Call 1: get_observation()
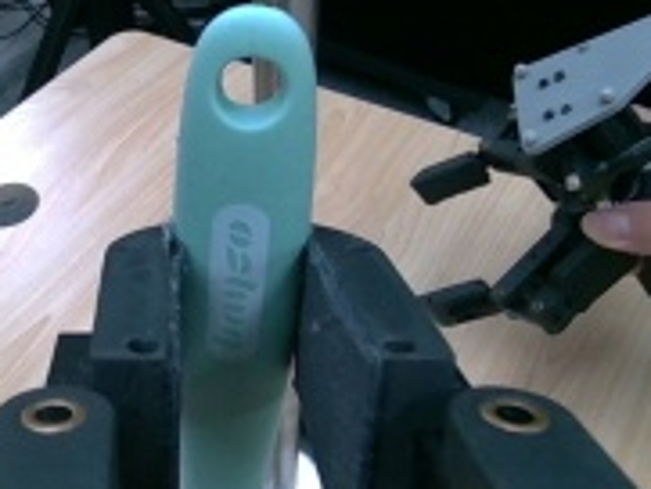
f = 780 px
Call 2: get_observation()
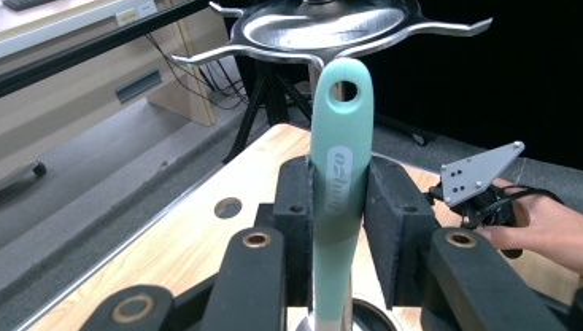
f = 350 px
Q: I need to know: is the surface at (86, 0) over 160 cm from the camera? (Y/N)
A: N
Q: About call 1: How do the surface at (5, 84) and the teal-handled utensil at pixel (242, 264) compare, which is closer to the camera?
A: teal-handled utensil at pixel (242, 264)
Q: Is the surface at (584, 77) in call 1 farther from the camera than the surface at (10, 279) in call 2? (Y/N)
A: N
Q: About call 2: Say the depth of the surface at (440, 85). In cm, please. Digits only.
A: 132.2
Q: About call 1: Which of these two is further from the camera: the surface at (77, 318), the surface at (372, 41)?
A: surface at (372, 41)
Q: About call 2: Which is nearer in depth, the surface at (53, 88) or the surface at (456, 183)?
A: surface at (456, 183)
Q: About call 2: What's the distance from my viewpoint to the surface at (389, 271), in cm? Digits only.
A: 8.1
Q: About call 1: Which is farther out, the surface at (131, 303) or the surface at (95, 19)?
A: surface at (95, 19)
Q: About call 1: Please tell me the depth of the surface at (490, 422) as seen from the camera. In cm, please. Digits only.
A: 7.4
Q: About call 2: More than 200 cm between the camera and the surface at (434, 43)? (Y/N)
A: N
